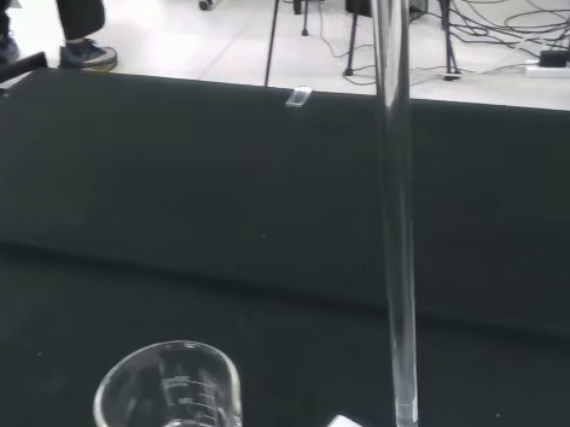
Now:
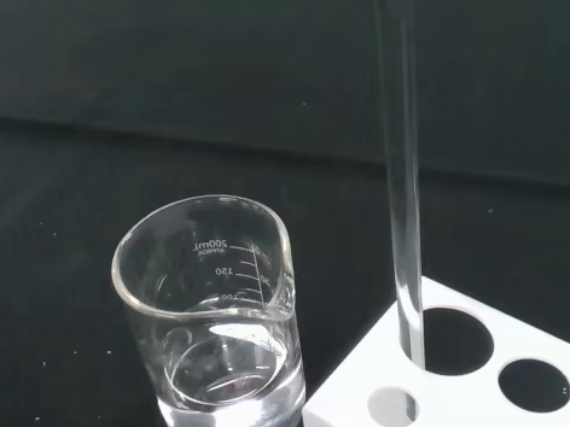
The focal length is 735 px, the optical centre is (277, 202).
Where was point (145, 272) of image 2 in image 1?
[120, 404]
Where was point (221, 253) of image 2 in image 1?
[184, 386]
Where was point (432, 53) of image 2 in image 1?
[375, 192]
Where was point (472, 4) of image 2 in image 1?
[412, 147]
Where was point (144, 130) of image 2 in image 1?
[122, 256]
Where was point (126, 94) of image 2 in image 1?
[107, 221]
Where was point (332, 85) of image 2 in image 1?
[288, 218]
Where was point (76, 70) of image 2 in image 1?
[64, 196]
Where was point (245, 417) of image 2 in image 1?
out of view
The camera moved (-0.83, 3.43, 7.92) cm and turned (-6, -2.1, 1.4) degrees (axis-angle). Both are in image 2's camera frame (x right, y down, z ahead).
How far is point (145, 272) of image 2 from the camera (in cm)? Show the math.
In image 1: (120, 404)
Lens distortion: small
Corrected for the turn = (120, 404) rotated by (6, 2.1, -1.4) degrees = (155, 325)
Shift in y = 325 − 272 = 53 px
Pixels from centre = 325 − 202 = 123 px
Depth = (focal length × move down − pixels from centre × move ahead) / shift = (735 × 3.43 − 123 × 7.92) / 53 = (2521.05 − 974.16) / 53 = 1546.89 / 53 = 29.2 cm
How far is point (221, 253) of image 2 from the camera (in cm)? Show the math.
In image 1: (184, 386)
Lens distortion: small
Corrected for the turn = (184, 386) rotated by (6, 2.1, -1.4) degrees = (216, 307)
Shift in y = 307 − 253 = 54 px
Pixels from centre = 307 − 202 = 105 px
Depth = (focal length × move down − pixels from centre × move ahead) / shift = (735 × 3.43 − 105 × 7.92) / 54 = (2521.05 − 831.6) / 54 = 1689.45 / 54 = 31.3 cm
